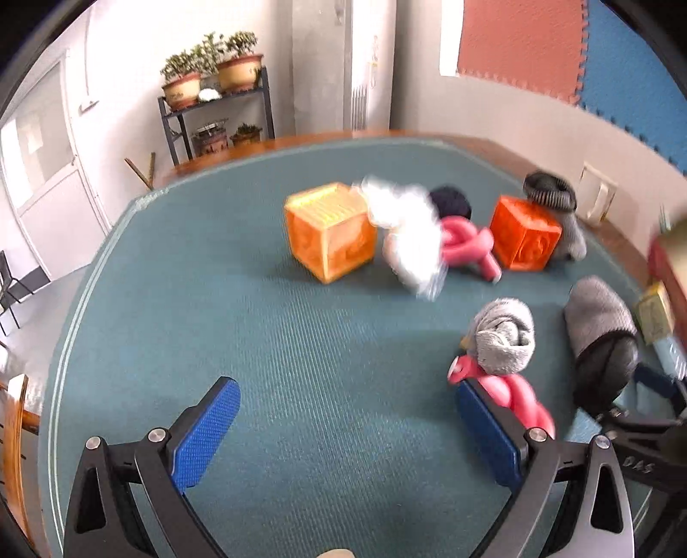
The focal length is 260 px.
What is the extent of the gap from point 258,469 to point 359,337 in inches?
3.22

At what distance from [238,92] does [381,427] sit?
60.04 inches

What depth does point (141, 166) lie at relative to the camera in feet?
4.113

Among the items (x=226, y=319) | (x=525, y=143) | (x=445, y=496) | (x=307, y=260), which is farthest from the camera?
(x=525, y=143)

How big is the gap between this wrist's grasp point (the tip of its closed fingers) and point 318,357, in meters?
0.015

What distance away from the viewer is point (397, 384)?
0.383 feet

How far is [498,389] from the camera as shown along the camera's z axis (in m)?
0.092

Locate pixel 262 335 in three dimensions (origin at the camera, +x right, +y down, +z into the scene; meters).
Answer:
(-0.046, 0.019, 0.138)

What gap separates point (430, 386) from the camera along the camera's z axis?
115 millimetres

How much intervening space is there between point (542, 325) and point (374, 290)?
11.2 cm

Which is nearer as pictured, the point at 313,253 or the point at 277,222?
the point at 313,253

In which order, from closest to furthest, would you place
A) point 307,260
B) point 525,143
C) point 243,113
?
point 307,260
point 525,143
point 243,113

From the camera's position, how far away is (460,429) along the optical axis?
100mm

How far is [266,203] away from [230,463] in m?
0.224

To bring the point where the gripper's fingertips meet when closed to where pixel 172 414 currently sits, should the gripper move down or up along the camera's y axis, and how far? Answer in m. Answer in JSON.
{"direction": "down", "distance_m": 0.024}

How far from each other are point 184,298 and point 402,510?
17.9 centimetres

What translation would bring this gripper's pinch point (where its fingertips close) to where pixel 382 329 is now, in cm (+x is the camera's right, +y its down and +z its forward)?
(1.9, -2.0, 0.7)

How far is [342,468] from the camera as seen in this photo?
0.303ft

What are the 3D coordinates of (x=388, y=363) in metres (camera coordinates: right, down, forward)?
(0.020, 0.030, 0.124)

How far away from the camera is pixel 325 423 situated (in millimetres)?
106

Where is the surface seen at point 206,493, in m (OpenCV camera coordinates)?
(-0.062, 0.085, 0.081)

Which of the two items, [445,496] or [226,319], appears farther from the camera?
[226,319]

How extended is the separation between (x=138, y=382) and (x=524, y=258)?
272 mm

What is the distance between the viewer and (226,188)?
0.917 feet

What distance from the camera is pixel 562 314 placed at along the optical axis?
13.5cm

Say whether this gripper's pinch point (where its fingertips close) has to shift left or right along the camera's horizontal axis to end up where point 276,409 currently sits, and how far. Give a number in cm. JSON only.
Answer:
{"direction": "left", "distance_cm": 3.2}

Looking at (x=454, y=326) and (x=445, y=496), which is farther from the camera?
(x=454, y=326)
